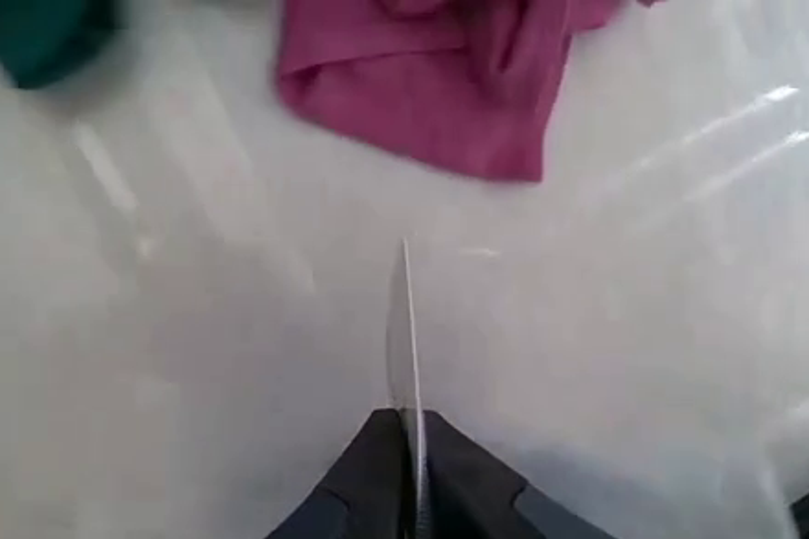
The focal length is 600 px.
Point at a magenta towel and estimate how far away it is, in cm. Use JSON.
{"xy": [425, 74], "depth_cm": 26.1}
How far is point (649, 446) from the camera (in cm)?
31.1
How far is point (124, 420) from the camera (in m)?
0.26
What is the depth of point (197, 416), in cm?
26.2
